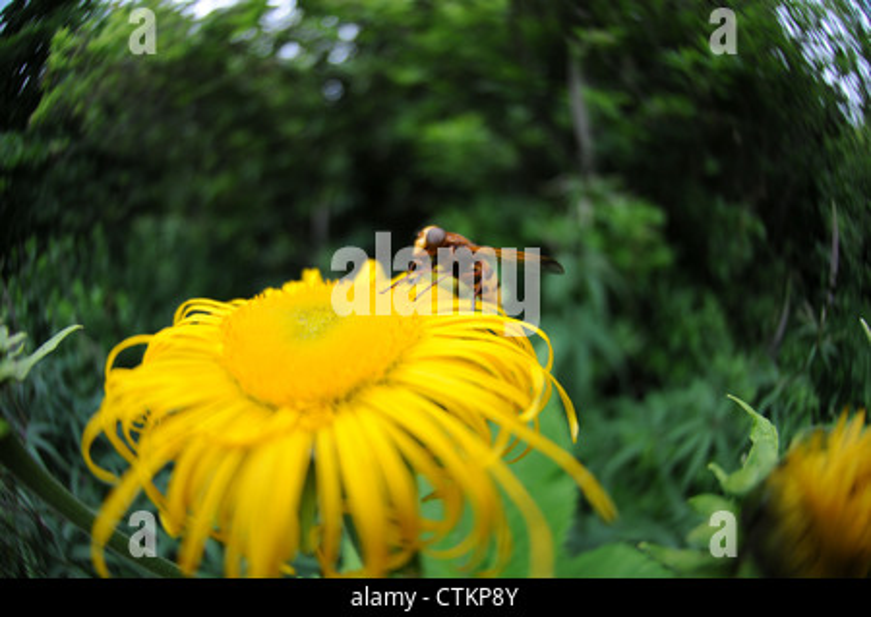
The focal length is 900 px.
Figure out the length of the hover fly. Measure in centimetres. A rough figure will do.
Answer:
2 cm
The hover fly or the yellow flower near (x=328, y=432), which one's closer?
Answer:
the yellow flower
